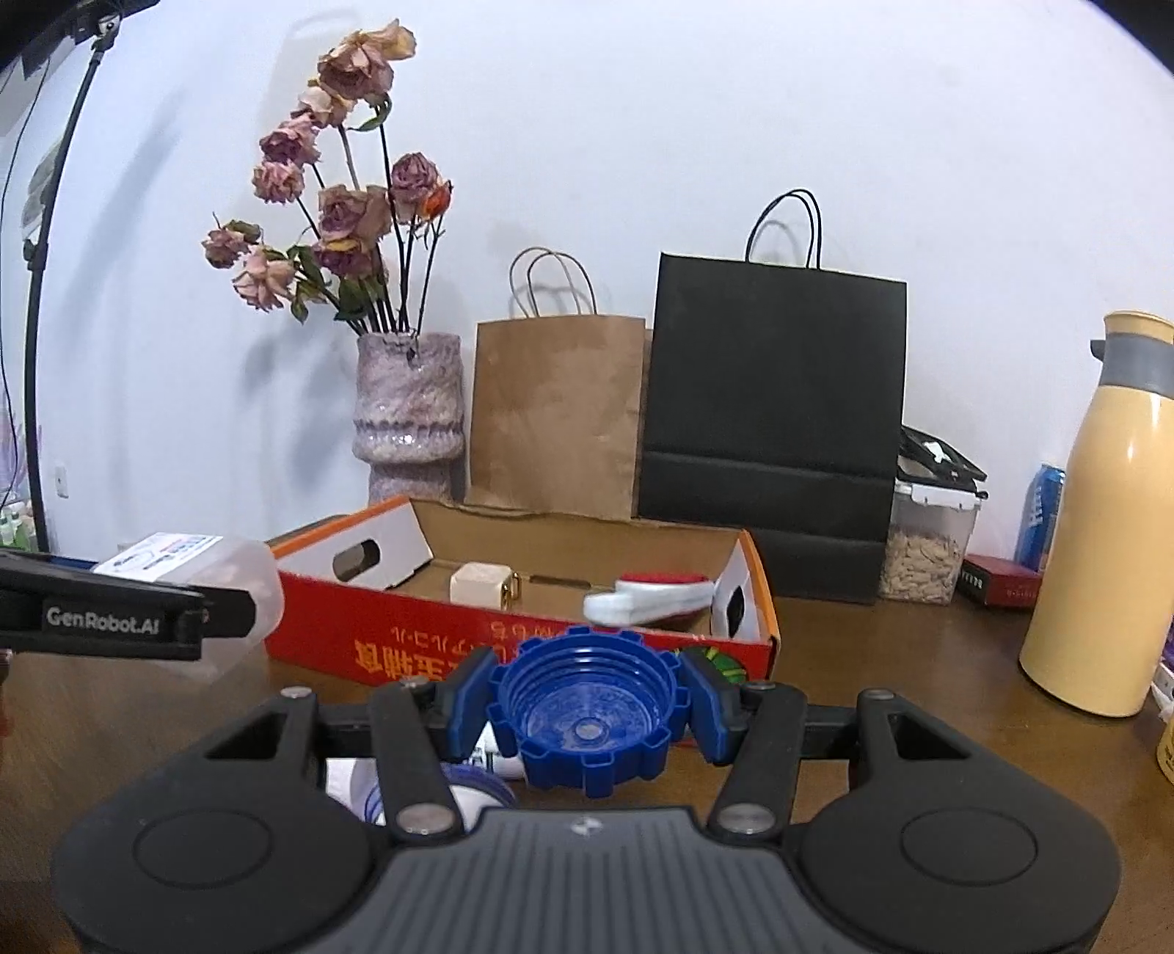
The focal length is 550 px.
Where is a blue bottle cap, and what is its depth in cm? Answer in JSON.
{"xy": [593, 707], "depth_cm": 12.9}
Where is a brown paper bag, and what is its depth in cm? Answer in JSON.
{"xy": [556, 385], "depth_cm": 57.2}
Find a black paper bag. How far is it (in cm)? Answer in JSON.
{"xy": [776, 369], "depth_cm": 47.7}
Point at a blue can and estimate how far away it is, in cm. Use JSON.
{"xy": [1041, 508], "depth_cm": 49.7}
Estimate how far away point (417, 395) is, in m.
0.557
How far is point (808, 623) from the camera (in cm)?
45.1
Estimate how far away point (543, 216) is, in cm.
58.7
